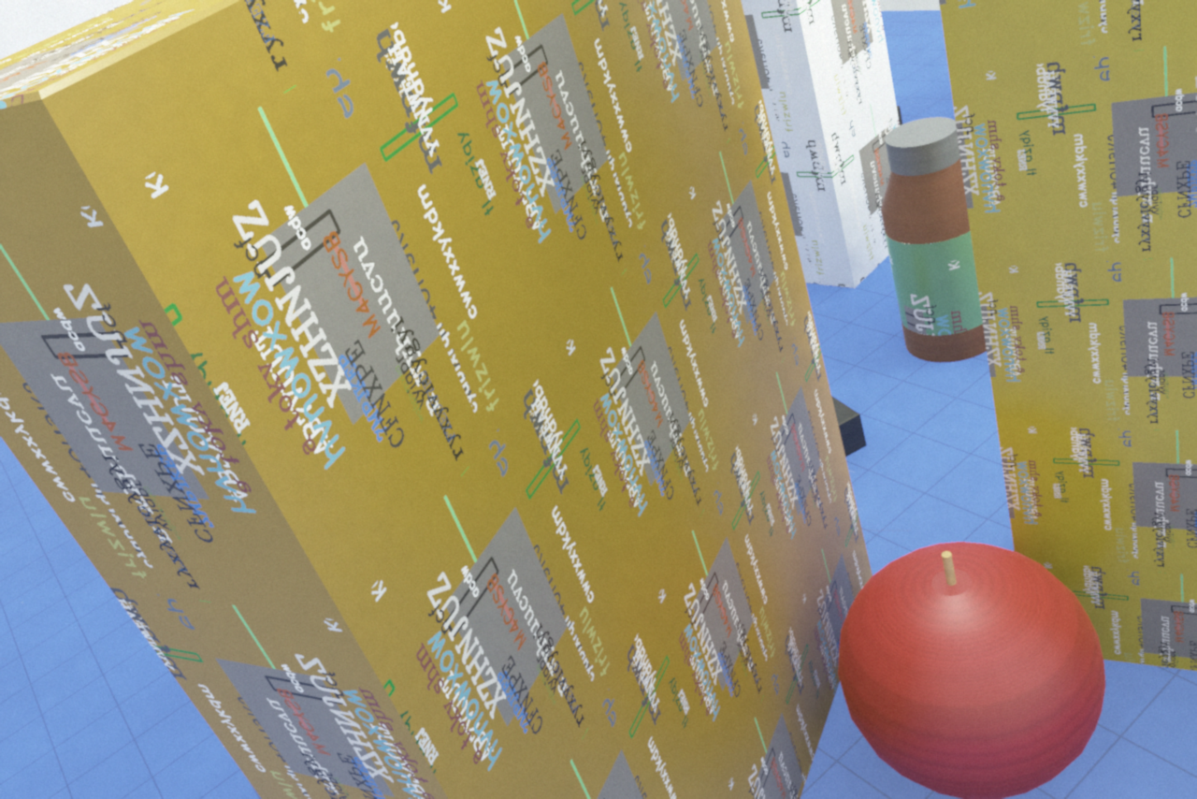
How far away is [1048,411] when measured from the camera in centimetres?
29.1

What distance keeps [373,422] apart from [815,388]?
0.202 m

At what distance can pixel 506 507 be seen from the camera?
0.638 ft

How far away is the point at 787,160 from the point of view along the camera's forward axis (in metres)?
0.555

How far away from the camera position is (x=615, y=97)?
0.229 m

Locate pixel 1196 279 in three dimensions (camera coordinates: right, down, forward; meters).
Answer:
(0.141, -0.028, 0.253)

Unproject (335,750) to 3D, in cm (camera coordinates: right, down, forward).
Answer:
(-4.6, 6.1, 18.8)

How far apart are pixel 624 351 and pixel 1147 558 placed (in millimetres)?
176

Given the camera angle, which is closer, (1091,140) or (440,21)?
(440,21)

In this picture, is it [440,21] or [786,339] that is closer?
[440,21]

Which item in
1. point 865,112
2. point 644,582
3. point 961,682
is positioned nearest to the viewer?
point 644,582

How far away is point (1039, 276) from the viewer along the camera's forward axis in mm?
270

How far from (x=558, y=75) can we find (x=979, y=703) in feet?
0.611

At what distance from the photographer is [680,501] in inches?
10.06

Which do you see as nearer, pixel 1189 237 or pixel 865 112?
pixel 1189 237

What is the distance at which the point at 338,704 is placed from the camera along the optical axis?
177 millimetres

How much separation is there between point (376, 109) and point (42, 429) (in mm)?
70

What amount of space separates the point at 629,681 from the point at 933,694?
9.2cm

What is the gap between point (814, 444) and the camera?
0.337 meters

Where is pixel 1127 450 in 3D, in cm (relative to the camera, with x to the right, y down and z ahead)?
(14.2, 1.4, 28.8)

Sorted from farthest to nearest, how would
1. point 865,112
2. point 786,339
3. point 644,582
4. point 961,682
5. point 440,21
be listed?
point 865,112
point 786,339
point 961,682
point 644,582
point 440,21

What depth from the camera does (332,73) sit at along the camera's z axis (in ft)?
0.515

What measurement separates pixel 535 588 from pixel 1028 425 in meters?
0.163
